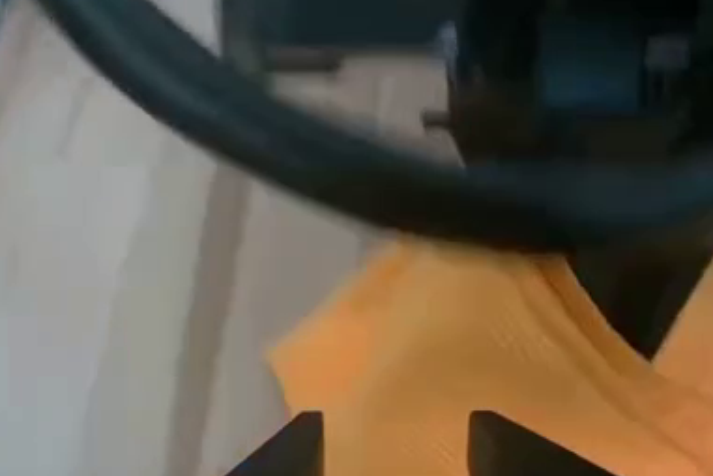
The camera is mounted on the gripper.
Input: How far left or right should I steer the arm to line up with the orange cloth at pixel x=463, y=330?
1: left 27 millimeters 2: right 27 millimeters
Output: 2
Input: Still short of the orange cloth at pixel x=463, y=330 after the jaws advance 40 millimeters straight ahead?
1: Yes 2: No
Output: 1
